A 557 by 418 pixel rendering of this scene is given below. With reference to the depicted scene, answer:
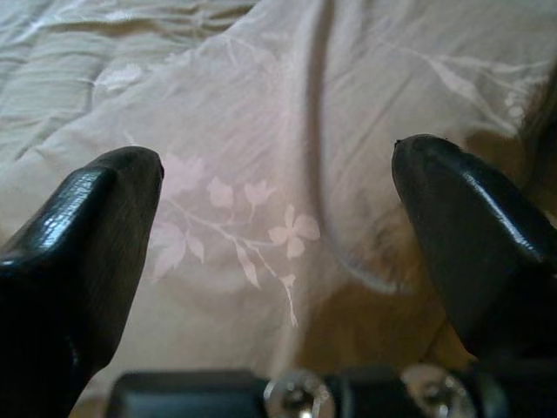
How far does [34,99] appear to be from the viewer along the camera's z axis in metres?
0.510

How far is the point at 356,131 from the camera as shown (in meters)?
0.281

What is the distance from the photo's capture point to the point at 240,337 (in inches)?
8.16

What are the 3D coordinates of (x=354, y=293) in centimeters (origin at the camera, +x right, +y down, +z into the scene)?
(4.9, 5.6, 21.7)

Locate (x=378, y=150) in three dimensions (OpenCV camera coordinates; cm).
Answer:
(7.9, -4.2, 26.8)

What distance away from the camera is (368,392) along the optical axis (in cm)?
4.4

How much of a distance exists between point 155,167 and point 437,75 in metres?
0.296

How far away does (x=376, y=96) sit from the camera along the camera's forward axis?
0.302m

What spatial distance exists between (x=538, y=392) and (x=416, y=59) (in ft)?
1.101

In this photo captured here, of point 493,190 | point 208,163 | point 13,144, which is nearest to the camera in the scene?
point 493,190

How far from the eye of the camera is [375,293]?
0.223 m

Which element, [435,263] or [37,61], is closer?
[435,263]

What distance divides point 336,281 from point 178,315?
10.1 centimetres

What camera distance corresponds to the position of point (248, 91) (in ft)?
1.081

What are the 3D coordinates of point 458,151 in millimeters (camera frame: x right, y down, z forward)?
(41, -12, 78)

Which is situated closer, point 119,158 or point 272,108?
point 119,158

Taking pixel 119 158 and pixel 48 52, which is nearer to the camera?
pixel 119 158

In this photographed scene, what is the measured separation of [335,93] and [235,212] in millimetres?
144

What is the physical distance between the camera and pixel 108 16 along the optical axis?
60.0 centimetres

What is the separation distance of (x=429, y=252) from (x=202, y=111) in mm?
277

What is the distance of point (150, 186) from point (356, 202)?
177 millimetres

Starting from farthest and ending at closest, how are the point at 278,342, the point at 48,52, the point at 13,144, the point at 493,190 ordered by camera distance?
the point at 48,52 → the point at 13,144 → the point at 278,342 → the point at 493,190

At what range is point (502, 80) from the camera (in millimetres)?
298
